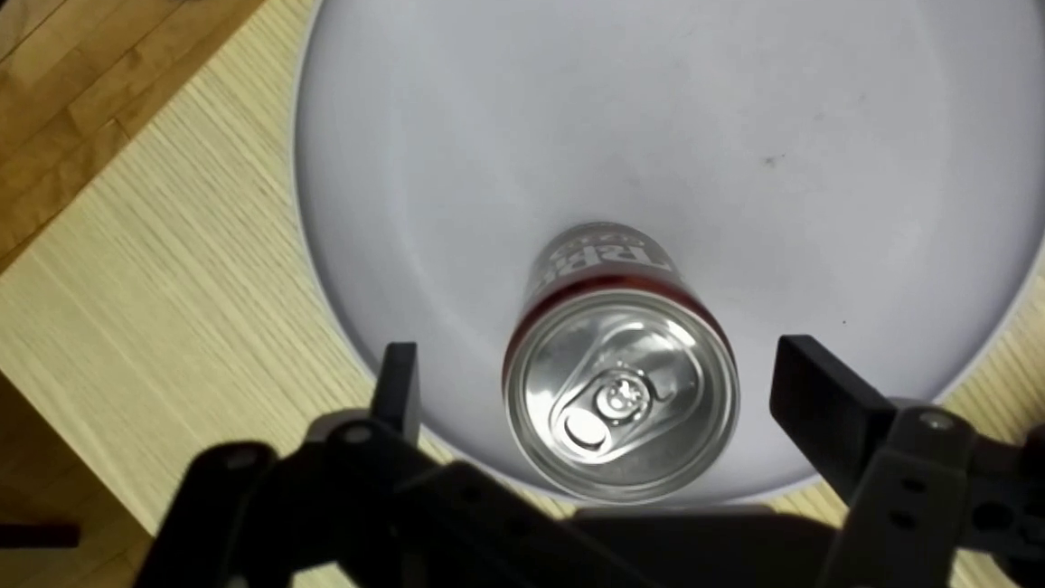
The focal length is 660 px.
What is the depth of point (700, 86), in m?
0.24
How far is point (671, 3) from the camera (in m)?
0.23
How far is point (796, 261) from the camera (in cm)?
24.3
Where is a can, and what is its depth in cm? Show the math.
Location: (621, 382)
Edge pixels: (516, 439), (700, 302)
Span in the image = sqrt((700 - 516)^2 + (439 - 302)^2) = 229 px
Physical span ≈ 5.4 cm
Distance = focal length * physical span / span in the image = 660 * 5.4 / 229 = 15.6 cm
